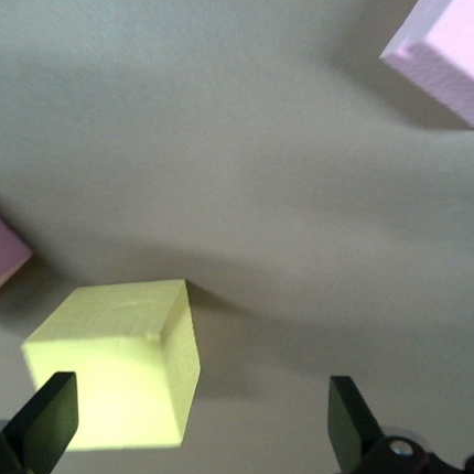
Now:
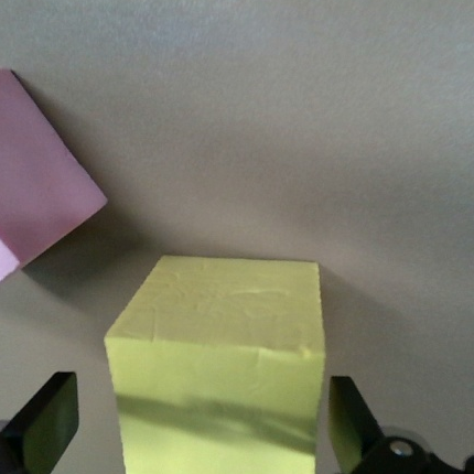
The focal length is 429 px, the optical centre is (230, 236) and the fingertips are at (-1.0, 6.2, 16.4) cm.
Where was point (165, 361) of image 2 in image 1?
[63, 353]
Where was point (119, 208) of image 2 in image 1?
[45, 258]
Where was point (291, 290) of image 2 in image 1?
[157, 299]
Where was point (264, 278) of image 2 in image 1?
[142, 294]
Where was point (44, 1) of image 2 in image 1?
out of view
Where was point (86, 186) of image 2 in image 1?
[16, 244]
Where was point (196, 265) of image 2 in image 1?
[99, 290]
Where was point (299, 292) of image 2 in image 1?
[162, 300]
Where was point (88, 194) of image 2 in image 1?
[18, 250]
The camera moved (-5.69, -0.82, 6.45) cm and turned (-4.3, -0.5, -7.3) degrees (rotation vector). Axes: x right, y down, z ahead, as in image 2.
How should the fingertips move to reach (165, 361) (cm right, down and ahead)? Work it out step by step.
Match in image 1: (63, 353)
Lens distortion: small
Without the rotation = (63, 353) rotated by (4.3, 0.5, 7.3) degrees = (59, 297)
Parallax in x = 59 - 165 = -106 px
Pixels from centre = 59 - 230 = -171 px
Depth = (focal length * move right - pixels from centre * move ahead) / parallax = (429 * (-5.69) - (-171) * 6.45) / (-106) = (-2441.01 - (-1102.95)) / (-106) = -1338.06 / (-106) = 12.6 cm
Right of the camera = (x - centre x) * depth / focal length = (165 - 230) * 12.6 / 429 = -1.9 cm
Down from the camera = (y - centre y) * depth / focal length = (361 - 236) * 12.6 / 429 = 3.7 cm
Offset = (right, down, depth) - fingertips = (-1.9, 3.7, 12.6) - (-1.0, 6.2, 16.4) = (-0.9, -2.5, -3.8) cm
Between the fingers? no
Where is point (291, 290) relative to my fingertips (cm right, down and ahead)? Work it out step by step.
Match in image 1: (157, 299)
Lens distortion: small
Without the rotation = (157, 299) rotated by (4.3, 0.5, 7.3) degrees = (156, 257)
Parallax in x = 156 - 291 = -135 px
Pixels from centre = 156 - 230 = -74 px
Depth = (focal length * move right - pixels from centre * move ahead) / parallax = (429 * (-5.69) - (-74) * 6.45) / (-135) = (-2441.01 - (-477.3)) / (-135) = -1963.71 / (-135) = 14.5 cm
Right of the camera = (x - centre x) * depth / focal length = (291 - 230) * 14.5 / 429 = 2.1 cm
Down from the camera = (y - centre y) * depth / focal length = (290 - 236) * 14.5 / 429 = 1.8 cm
Offset = (right, down, depth) - fingertips = (2.1, 1.8, 14.5) - (-1.0, 6.2, 16.4) = (3.1, -4.4, -1.9) cm
Between the fingers? no
